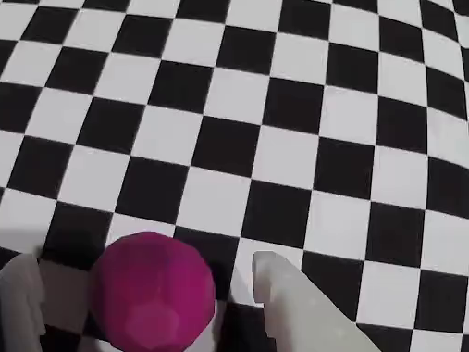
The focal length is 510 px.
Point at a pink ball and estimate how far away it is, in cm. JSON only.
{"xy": [151, 280], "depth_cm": 11.7}
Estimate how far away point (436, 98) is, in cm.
17.2
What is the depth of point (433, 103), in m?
0.171
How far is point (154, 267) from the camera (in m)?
0.119
